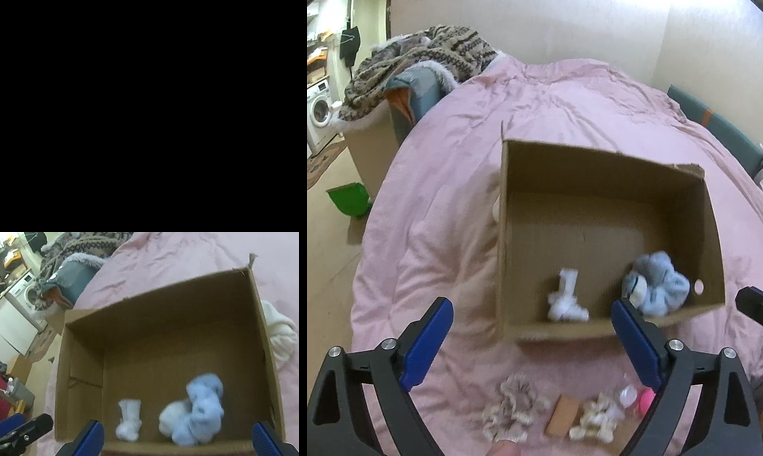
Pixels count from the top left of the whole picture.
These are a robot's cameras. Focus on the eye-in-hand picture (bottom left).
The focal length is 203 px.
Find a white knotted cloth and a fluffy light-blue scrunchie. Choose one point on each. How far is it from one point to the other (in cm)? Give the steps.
White knotted cloth: at (129, 418), depth ~ 29.1 cm
Fluffy light-blue scrunchie: at (197, 413), depth ~ 20.2 cm
Difference across the image ~ 9.8 cm
Depth difference = 29.1 - 20.2 = 8.9 cm
Straight-line distance = sqrt(difference across the image**2 + depth difference**2) = sqrt(9.8**2 + 8.9**2) = 13.2 cm
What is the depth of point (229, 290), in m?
0.230
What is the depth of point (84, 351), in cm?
32.2
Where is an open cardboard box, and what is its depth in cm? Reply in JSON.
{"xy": [161, 305], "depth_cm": 25.9}
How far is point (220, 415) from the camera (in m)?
0.198
